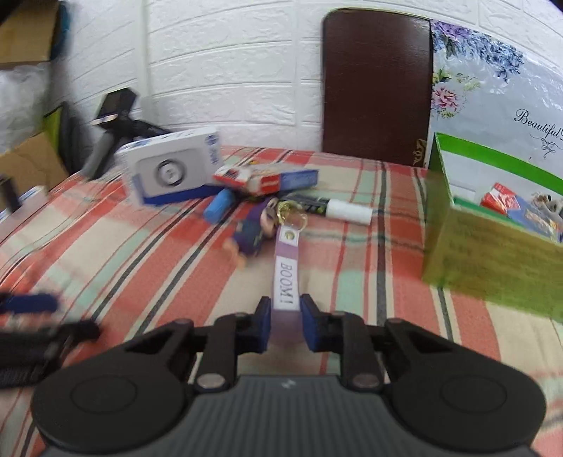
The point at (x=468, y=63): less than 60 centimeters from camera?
yep

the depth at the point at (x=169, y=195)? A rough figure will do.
26 centimeters

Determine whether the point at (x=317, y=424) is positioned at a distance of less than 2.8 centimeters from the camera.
nope

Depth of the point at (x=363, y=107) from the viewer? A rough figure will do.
34 centimeters

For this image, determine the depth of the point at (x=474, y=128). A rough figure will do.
29 centimeters

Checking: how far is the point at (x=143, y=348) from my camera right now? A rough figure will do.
7 centimeters

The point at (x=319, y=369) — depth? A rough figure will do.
13 centimeters

